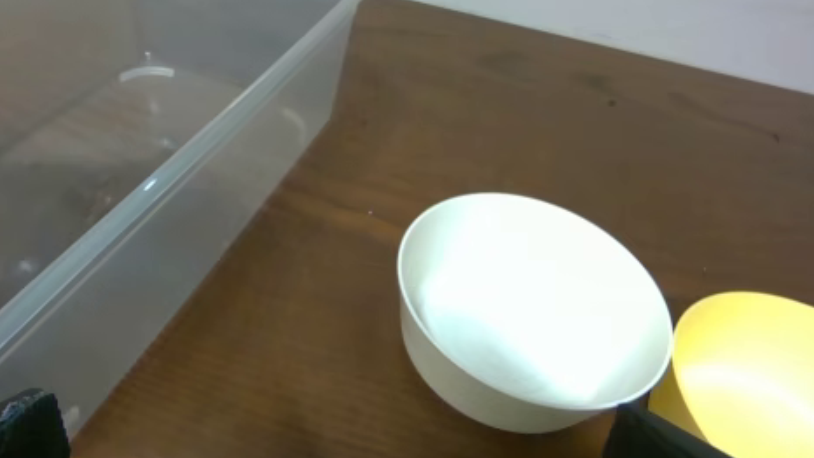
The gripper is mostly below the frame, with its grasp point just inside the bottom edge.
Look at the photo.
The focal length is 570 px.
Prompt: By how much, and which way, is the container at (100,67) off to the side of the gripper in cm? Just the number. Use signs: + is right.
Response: -15.6

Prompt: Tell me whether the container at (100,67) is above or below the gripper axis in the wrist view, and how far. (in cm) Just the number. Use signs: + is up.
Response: 1.7

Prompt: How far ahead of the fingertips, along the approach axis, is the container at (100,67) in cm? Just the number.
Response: 32.4

